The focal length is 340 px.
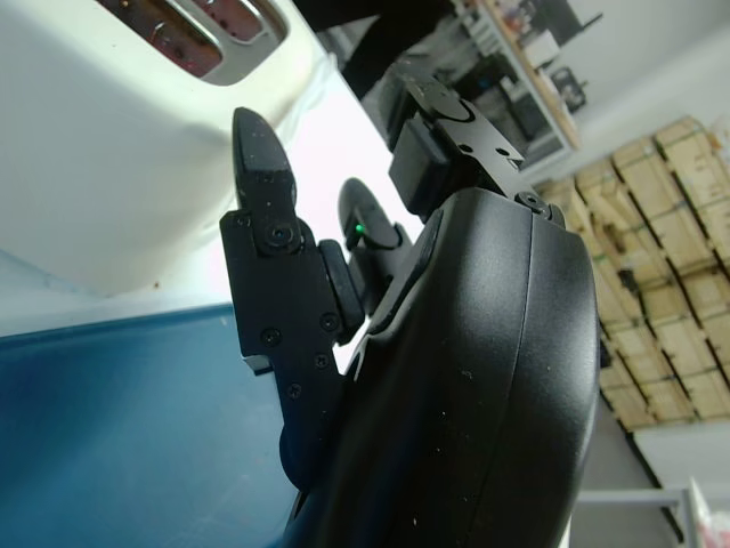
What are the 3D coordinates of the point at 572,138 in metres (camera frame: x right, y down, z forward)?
(1.515, -0.915, 2.397)

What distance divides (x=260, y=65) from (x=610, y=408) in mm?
3665

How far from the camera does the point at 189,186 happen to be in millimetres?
139

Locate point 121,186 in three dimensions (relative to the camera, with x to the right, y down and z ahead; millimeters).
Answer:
(-90, -32, 131)

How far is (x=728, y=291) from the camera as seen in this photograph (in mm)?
2190

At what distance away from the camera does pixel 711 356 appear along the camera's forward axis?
235.1 centimetres

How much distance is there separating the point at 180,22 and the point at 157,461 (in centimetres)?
21.7

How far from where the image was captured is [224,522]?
0.656 ft

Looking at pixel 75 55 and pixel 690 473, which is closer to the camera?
pixel 75 55

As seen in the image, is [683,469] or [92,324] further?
[683,469]

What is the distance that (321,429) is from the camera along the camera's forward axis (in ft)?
0.220

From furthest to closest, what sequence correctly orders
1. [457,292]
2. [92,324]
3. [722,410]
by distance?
1. [722,410]
2. [92,324]
3. [457,292]

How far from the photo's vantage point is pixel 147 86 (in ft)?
0.332

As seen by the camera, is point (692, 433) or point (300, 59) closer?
point (300, 59)

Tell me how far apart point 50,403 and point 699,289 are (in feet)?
10.735

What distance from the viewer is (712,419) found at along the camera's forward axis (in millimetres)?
2463

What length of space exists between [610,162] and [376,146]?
2.664m

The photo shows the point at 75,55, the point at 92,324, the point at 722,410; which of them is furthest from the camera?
the point at 722,410

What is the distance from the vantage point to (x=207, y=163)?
0.424 ft

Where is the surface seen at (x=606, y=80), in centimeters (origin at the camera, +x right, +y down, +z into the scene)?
(192.7, -145.2, 260.8)

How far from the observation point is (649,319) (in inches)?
98.41

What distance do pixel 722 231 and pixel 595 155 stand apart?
37.91 inches

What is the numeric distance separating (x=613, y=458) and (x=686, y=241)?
162.6cm
